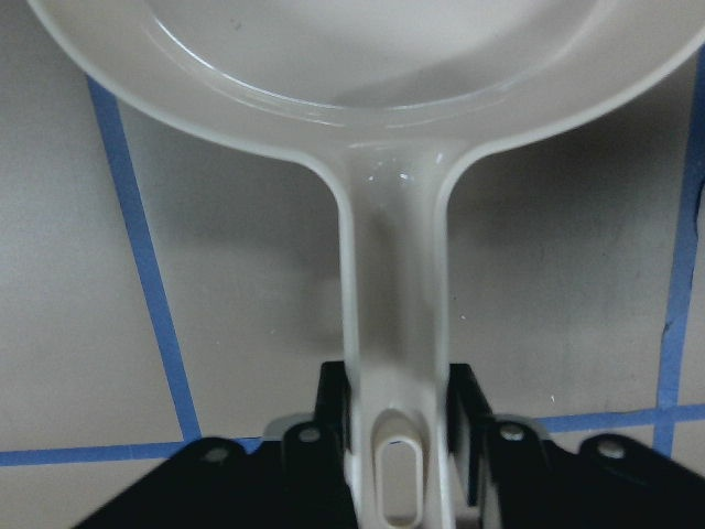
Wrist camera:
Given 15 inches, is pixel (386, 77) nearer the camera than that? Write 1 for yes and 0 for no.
1
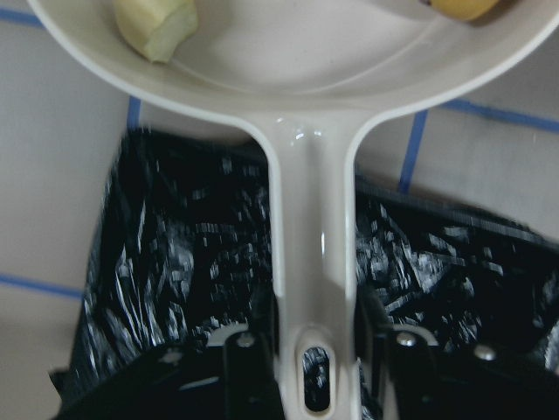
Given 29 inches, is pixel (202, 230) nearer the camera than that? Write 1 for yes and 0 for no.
1
